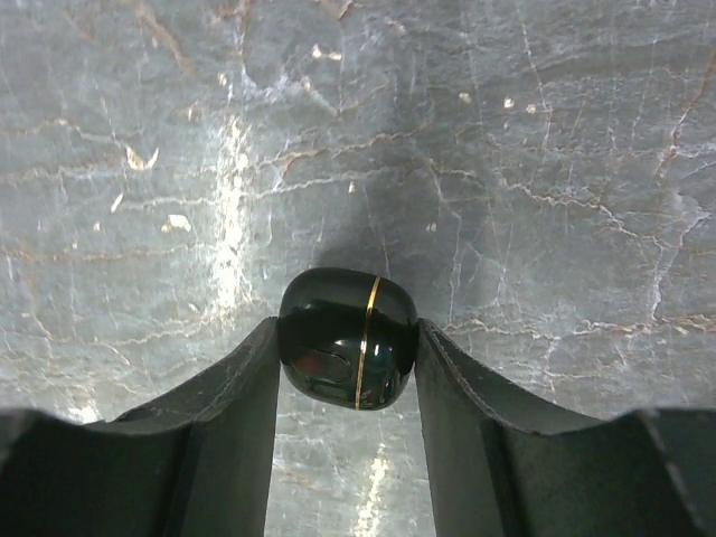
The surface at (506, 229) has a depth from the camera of 147 millimetres.
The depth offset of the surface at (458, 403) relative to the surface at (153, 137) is -61 millimetres.
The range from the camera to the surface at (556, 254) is 149 millimetres.
